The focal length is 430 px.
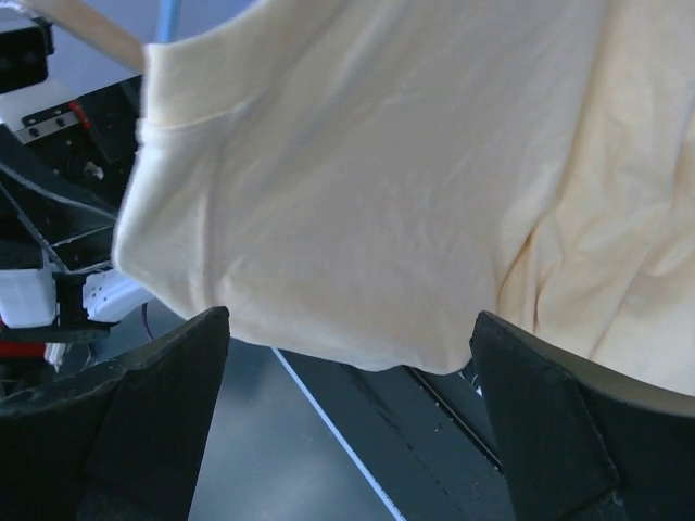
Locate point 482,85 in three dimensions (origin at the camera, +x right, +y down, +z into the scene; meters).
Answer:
(0.078, -0.108, 0.253)

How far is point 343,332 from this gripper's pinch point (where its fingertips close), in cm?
13.3

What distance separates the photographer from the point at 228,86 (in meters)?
0.147

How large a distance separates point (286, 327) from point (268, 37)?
15.7 cm

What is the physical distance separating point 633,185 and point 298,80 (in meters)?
0.321

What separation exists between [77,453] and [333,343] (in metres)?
0.215

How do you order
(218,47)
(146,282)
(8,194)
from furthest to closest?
(8,194), (146,282), (218,47)

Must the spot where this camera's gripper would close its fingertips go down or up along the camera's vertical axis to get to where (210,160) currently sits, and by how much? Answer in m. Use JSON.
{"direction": "up", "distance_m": 0.061}

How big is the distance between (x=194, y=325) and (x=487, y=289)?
29.1cm

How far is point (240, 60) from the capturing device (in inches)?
5.68

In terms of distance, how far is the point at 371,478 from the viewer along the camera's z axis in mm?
501

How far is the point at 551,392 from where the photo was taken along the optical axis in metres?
0.090

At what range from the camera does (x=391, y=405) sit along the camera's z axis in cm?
50.4

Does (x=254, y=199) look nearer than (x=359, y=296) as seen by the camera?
Yes

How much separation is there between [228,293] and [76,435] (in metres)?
0.158

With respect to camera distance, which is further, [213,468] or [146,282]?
[213,468]

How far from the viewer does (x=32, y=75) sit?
0.288 metres

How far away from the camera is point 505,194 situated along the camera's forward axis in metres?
0.347

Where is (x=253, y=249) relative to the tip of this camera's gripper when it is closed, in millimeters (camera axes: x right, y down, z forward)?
(-49, -28, 69)

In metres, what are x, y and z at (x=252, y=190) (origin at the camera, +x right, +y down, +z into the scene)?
(-0.045, -0.034, 0.193)

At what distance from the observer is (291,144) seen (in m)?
0.190

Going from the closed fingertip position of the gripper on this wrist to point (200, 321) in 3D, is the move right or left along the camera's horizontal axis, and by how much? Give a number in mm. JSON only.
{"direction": "left", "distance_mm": 44}

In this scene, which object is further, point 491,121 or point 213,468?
point 213,468

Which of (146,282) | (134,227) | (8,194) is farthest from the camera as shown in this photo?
(8,194)

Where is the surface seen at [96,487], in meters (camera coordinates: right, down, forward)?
(-0.045, 0.039, 0.073)

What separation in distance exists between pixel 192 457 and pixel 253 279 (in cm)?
12.1

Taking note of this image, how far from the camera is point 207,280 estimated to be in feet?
0.695
